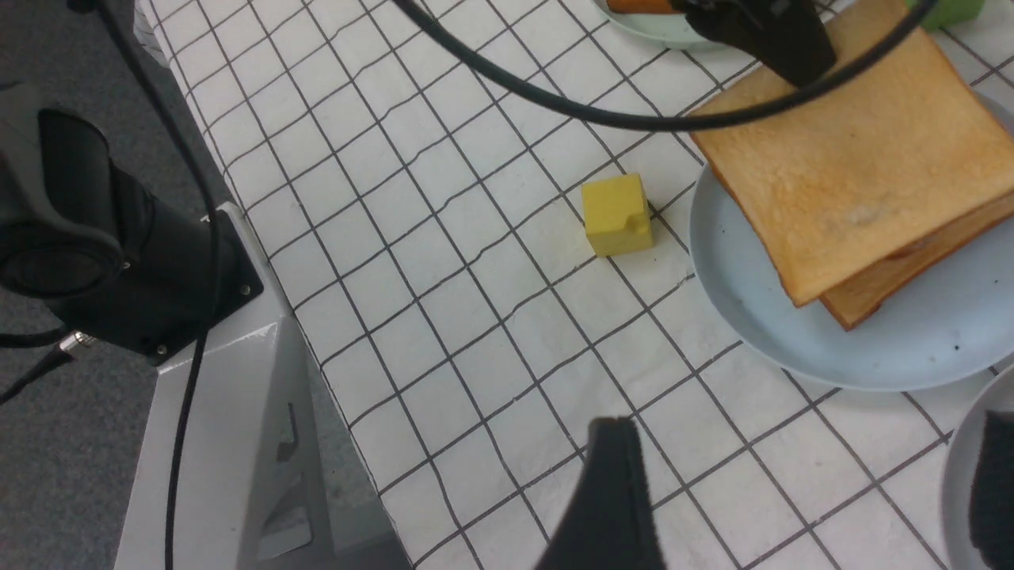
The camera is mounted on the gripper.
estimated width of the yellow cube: 37mm
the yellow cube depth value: 415mm
